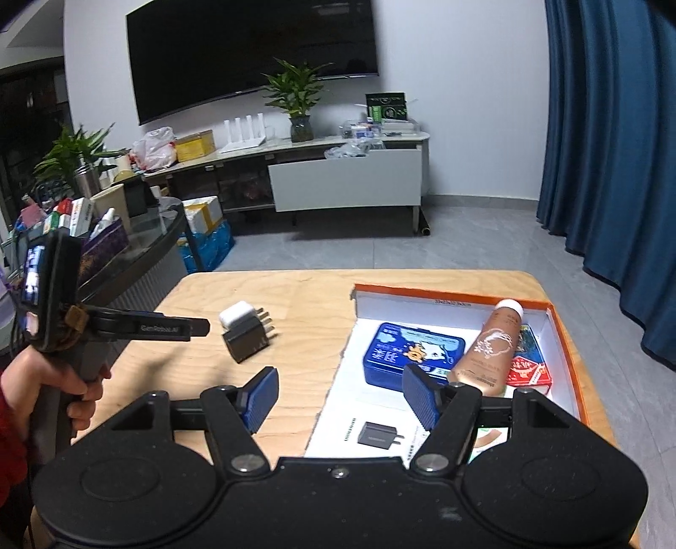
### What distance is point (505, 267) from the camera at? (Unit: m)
Depth: 1.123 metres.

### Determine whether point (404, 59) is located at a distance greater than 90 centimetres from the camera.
Yes

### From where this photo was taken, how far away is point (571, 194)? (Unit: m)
The depth is 1.163 metres.

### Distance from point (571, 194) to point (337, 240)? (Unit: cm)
Close to 118.6 centimetres.

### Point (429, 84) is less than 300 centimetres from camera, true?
Yes

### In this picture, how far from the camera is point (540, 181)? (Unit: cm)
It's 144.0 centimetres away.

